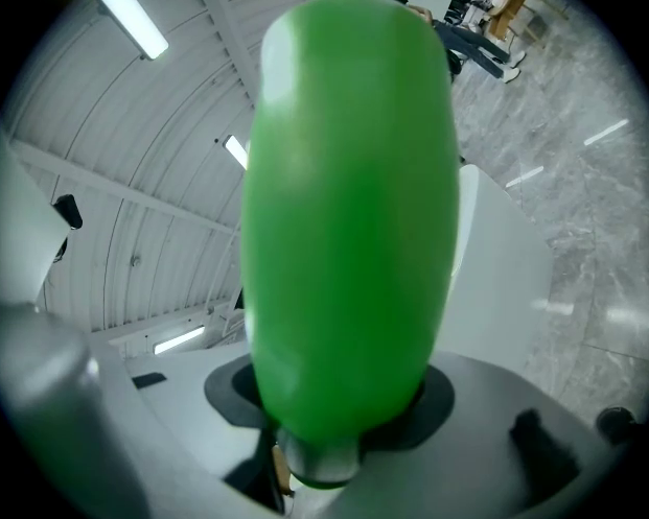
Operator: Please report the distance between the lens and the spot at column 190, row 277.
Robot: The distance between the lens and the spot at column 190, row 277 is 231.4 cm.
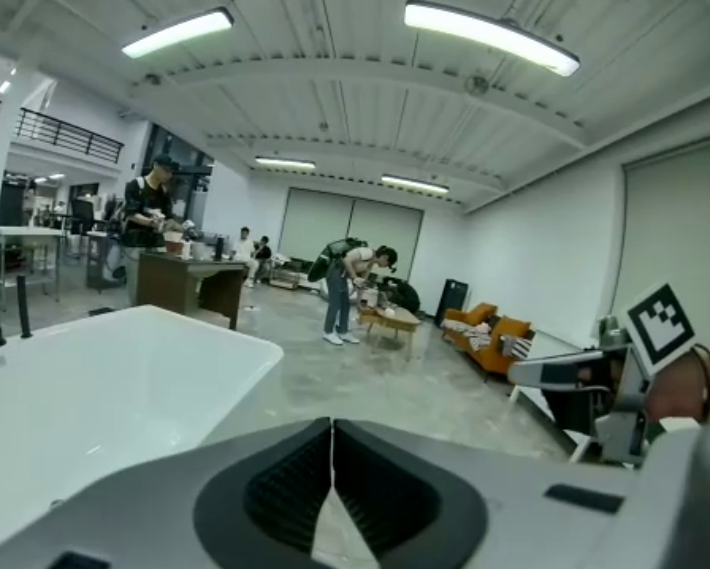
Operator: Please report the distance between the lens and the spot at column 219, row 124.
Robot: The distance between the lens and the spot at column 219, row 124 is 343.6 cm.
